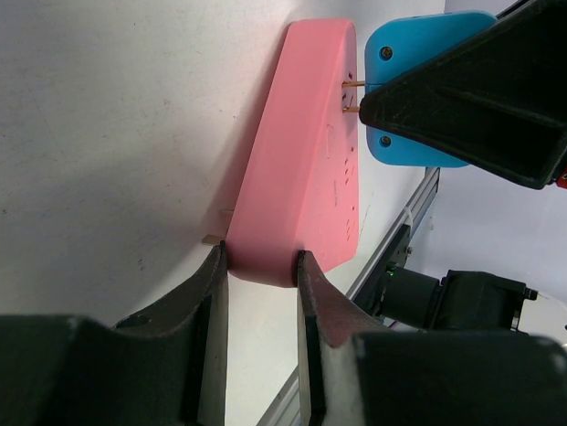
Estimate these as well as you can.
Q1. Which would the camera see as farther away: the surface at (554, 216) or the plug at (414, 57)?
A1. The surface at (554, 216), it's more distant.

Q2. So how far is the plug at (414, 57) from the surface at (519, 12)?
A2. My estimate is 40 millimetres.

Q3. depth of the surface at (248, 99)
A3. About 172 millimetres from the camera.

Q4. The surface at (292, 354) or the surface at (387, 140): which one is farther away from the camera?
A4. The surface at (292, 354) lies farther out.

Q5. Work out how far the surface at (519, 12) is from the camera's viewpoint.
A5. Maybe 126 millimetres.

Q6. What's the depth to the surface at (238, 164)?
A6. Estimated at 176 millimetres.

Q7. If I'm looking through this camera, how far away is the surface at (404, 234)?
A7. Its depth is about 471 millimetres.

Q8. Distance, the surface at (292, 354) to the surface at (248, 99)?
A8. 203 millimetres or so.

